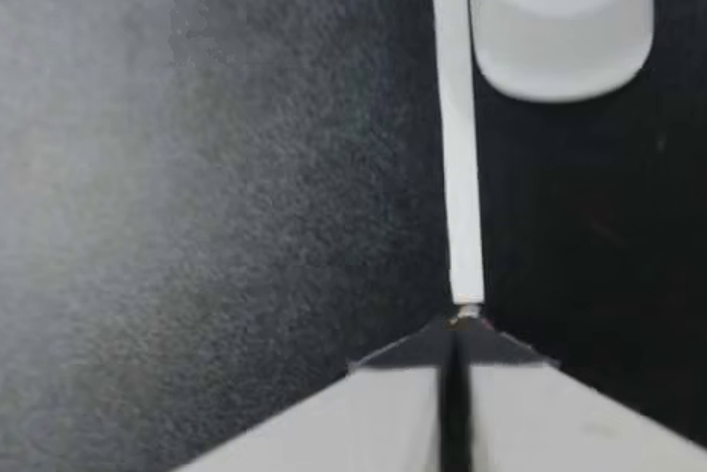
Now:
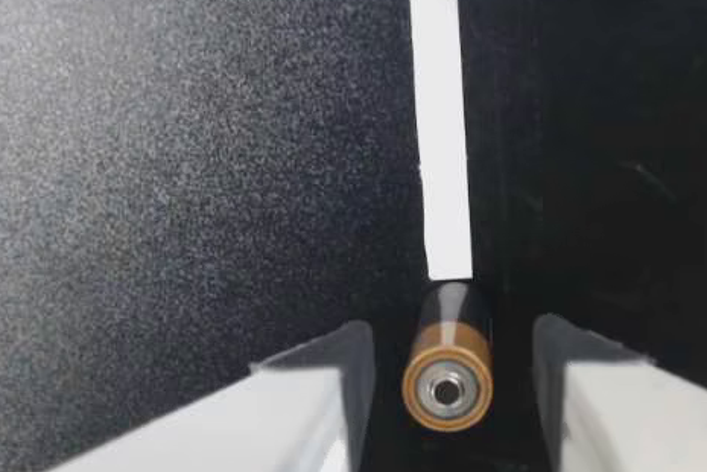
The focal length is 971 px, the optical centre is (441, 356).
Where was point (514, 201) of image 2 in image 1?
[513, 248]
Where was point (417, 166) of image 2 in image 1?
[446, 224]
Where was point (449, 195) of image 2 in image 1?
[468, 244]
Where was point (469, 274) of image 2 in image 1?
[481, 299]
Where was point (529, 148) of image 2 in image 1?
[523, 212]
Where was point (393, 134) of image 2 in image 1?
[429, 203]
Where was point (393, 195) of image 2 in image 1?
[429, 244]
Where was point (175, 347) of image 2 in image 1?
[271, 354]
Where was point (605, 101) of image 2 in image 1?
[574, 179]
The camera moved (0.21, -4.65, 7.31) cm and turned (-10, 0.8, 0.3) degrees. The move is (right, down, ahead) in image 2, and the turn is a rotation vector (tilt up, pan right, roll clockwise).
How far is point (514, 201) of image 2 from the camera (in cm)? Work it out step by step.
Same point in image 1: (513, 248)
Lens distortion: small
Without the rotation = (513, 248) rotated by (10, -0.8, -0.3) degrees = (501, 71)
Parallax in y = 71 - 201 = -130 px
Pixels from centre = 71 - 356 = -285 px
Depth = (focal length × move down - pixels from centre × move ahead) / parallax = (971 × (-4.65) - (-285) × 7.31) / (-130) = (-4515.15 - (-2083.35)) / (-130) = -2431.8 / (-130) = 18.7 cm
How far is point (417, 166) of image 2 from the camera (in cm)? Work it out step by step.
Same point in image 1: (446, 224)
Lens distortion: small
Without the rotation = (446, 224) rotated by (10, -0.8, -0.3) degrees = (431, 45)
Parallax in y = 45 - 166 = -121 px
Pixels from centre = 45 - 356 = -311 px
Depth = (focal length × move down - pixels from centre × move ahead) / parallax = (971 × (-4.65) - (-311) × 7.31) / (-121) = (-4515.15 - (-2273.41)) / (-121) = -2241.74 / (-121) = 18.5 cm
